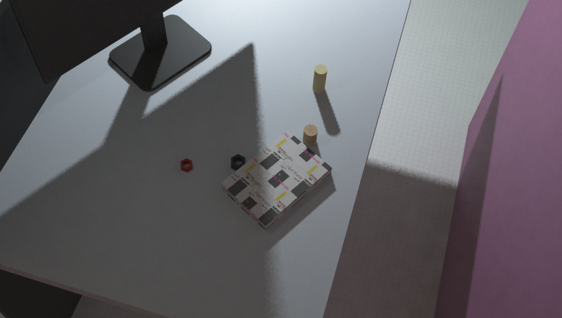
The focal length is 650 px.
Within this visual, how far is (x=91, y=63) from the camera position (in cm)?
162.8

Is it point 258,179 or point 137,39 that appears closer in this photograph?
point 258,179

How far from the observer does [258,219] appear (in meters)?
1.385

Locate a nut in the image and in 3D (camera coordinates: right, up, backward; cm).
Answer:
[236,159], at (-10.2, -0.1, -148.1)

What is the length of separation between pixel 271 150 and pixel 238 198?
0.143 metres

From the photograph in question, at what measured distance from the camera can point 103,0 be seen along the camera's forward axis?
4.543 ft

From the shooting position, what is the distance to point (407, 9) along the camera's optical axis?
1.765m

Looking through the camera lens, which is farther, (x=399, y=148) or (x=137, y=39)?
(x=399, y=148)

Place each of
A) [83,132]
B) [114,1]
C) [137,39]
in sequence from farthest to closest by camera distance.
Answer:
[137,39] > [83,132] > [114,1]

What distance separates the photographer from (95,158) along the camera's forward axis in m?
1.480

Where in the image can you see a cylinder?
(319, 78)

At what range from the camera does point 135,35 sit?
166.9cm

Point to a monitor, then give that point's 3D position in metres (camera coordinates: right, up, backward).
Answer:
(101, 25), at (-0.394, 0.293, -1.429)

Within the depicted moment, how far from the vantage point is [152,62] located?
5.323 ft

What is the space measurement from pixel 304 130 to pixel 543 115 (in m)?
0.525

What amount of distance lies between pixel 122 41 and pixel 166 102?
0.231 meters

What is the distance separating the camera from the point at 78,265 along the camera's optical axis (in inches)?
52.77

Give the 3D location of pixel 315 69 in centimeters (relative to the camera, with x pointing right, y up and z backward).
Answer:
(8.3, 21.2, -154.7)

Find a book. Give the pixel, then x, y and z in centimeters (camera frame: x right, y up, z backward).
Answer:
(276, 179), at (-1.1, -4.5, -143.9)

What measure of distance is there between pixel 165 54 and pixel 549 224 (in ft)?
3.223

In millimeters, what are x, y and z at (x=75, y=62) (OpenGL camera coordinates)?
(-456, 214, -1444)
